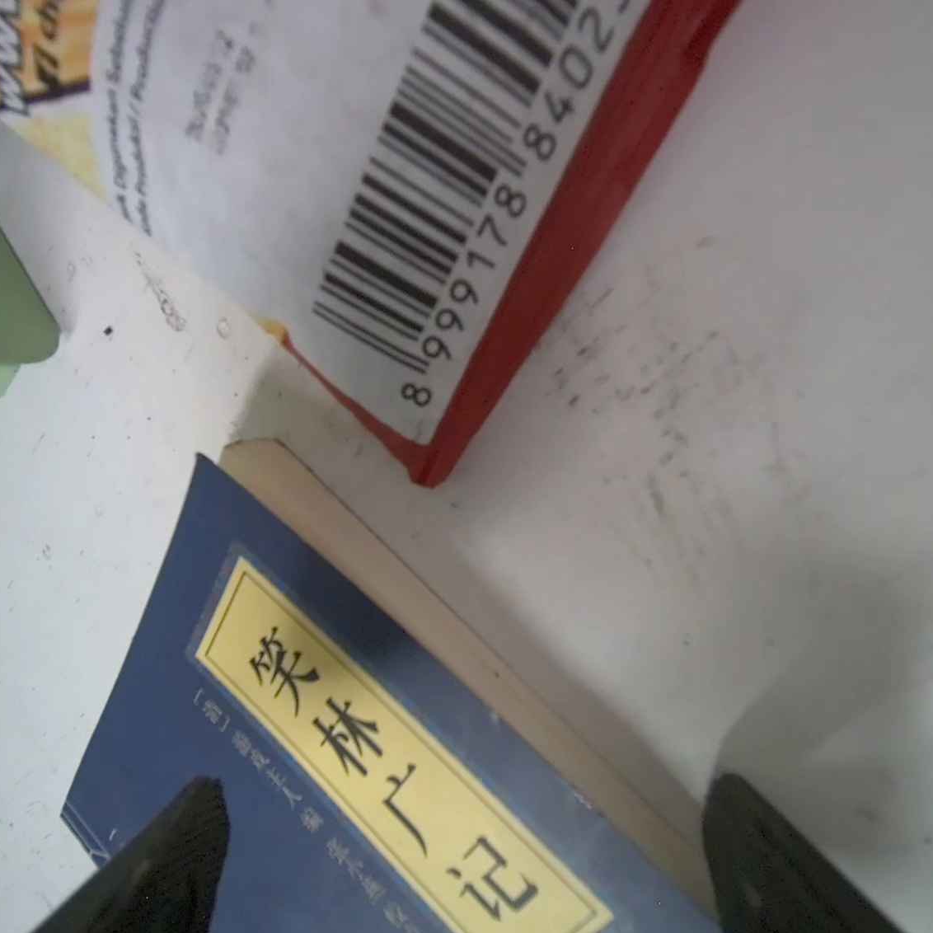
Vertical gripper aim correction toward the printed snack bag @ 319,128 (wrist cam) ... Up
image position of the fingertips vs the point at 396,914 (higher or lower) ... Higher
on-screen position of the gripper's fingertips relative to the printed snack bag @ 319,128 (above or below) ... Below
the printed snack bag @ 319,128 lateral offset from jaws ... 1.9 cm left
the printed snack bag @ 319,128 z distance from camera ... 7.7 cm
